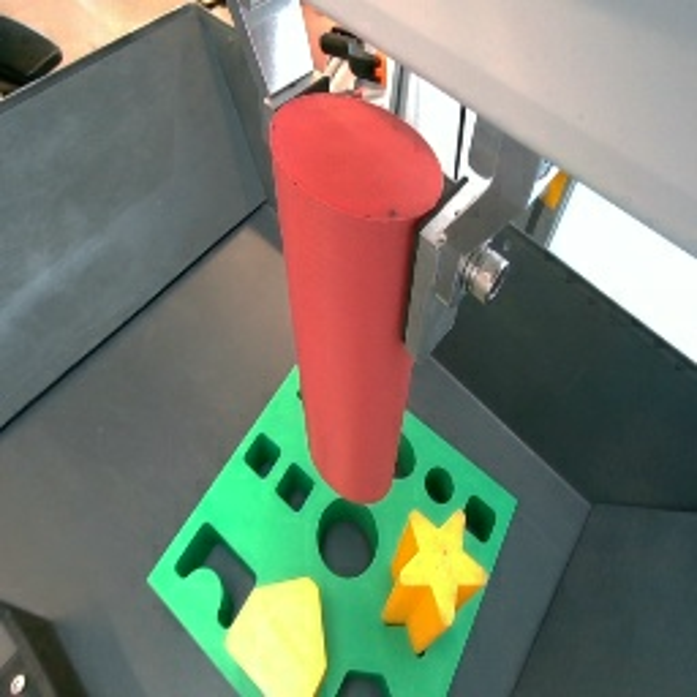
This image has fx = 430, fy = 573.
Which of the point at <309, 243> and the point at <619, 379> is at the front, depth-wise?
the point at <309, 243>
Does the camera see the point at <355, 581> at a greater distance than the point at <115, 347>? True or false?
false
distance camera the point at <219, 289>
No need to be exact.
54 cm
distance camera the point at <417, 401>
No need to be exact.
48 cm
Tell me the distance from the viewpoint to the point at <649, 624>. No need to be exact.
33 cm
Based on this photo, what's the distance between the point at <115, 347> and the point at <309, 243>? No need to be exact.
45 cm
